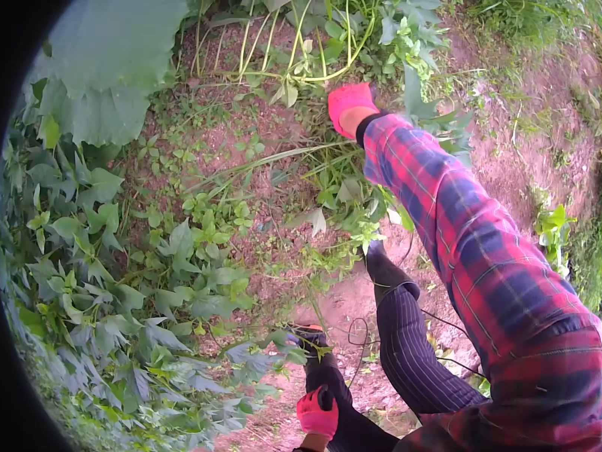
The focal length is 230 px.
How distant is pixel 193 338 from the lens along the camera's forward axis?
1.240 ft

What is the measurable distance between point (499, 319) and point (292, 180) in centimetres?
45.4

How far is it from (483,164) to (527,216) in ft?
1.065

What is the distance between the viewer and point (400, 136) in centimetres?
24.6

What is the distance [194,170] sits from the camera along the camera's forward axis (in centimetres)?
46.2

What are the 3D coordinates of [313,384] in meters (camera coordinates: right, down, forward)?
(0.014, 0.449, 0.549)

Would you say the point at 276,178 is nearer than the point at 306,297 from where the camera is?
Yes

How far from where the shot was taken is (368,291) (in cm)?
83.9

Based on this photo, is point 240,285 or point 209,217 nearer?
point 209,217

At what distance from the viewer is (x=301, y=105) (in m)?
0.436

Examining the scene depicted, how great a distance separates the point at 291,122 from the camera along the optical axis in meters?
0.451

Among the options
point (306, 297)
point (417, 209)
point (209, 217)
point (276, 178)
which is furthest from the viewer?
point (306, 297)

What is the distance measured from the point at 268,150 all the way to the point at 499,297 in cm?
45.2

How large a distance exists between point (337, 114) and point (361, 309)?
29.17 inches

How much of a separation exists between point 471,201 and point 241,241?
18.98 inches

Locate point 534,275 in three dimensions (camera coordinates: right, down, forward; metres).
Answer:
(0.168, 0.038, 0.100)

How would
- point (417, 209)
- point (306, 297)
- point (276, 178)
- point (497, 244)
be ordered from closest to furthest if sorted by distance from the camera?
point (497, 244) → point (417, 209) → point (276, 178) → point (306, 297)

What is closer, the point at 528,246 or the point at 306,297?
the point at 528,246

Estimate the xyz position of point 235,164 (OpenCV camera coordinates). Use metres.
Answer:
(-0.142, -0.127, 0.463)

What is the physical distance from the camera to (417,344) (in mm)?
370

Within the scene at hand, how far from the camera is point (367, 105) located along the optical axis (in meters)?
0.360

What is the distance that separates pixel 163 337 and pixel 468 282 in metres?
0.459

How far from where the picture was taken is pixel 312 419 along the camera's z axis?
37.4cm
